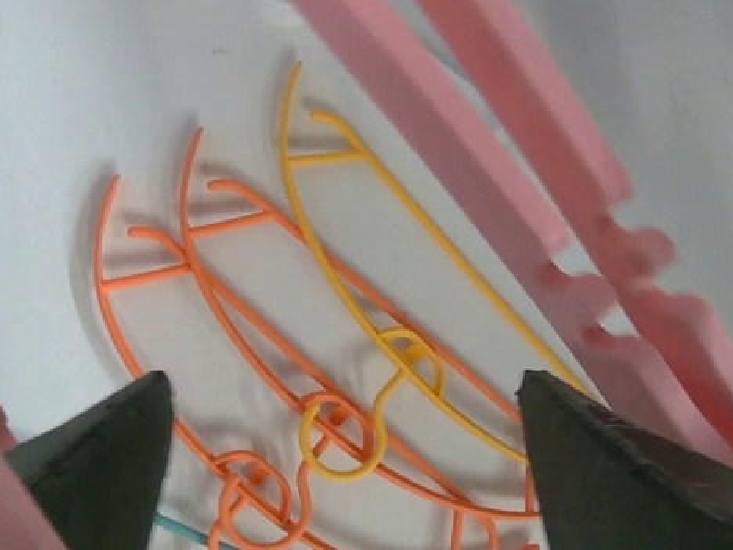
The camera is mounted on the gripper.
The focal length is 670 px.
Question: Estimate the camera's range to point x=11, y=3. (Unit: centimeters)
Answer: 42.5

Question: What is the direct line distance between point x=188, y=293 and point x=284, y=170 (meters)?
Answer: 0.104

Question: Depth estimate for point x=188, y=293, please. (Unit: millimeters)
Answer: 440

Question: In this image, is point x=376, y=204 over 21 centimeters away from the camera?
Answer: yep

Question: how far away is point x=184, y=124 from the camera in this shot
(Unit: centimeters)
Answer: 44.7

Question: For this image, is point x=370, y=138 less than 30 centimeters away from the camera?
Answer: nope

